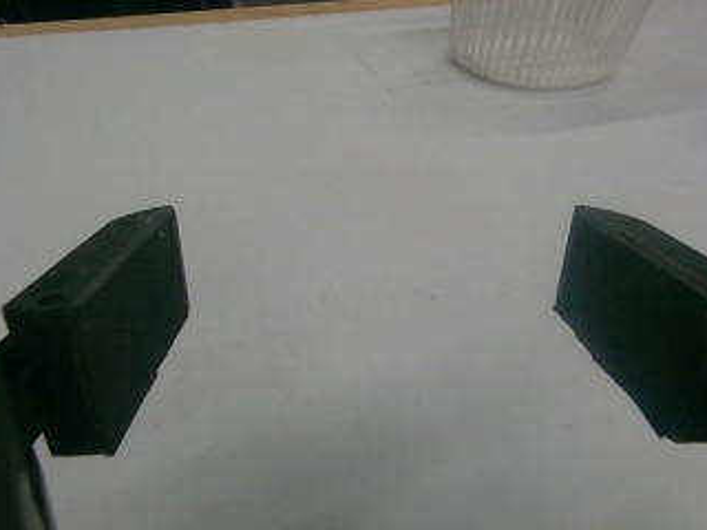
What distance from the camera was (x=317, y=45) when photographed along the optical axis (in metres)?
0.362

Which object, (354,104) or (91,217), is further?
(354,104)

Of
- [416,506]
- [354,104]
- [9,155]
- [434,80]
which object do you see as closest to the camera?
[416,506]

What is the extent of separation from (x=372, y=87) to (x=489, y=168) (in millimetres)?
109

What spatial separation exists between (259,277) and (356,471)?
8.3 cm

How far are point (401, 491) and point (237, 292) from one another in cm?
9.0

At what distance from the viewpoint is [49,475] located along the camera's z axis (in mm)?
128

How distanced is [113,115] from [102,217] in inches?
3.73

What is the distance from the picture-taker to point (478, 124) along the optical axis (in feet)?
0.936

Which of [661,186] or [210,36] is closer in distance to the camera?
[661,186]

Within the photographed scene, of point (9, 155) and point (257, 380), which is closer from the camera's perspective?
point (257, 380)

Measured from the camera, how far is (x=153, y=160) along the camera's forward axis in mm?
241

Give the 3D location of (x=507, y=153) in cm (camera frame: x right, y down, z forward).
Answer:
(8.4, -6.1, 26.2)

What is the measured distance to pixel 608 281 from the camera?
0.089m

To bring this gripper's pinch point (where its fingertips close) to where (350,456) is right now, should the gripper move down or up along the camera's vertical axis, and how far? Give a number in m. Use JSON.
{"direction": "down", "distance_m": 0.059}

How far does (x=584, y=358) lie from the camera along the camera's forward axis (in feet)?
0.547

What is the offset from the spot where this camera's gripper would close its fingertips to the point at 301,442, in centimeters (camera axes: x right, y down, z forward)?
(-1.9, 5.6, 3.1)

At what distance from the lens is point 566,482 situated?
135 millimetres

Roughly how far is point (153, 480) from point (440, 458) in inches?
3.14

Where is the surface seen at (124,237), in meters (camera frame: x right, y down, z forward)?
(-0.041, -0.005, 0.085)

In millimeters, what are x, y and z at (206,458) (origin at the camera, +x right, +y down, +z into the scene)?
(-41, 54, 133)

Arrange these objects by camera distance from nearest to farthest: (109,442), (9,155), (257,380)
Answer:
(109,442) → (257,380) → (9,155)

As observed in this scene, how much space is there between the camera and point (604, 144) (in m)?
0.276

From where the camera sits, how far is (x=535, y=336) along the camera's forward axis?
0.566 ft

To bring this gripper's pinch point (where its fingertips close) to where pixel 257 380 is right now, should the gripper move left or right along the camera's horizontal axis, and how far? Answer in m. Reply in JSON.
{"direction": "left", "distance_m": 0.035}

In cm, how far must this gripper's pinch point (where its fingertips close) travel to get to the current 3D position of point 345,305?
7.4

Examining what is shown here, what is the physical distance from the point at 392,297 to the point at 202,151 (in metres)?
0.135
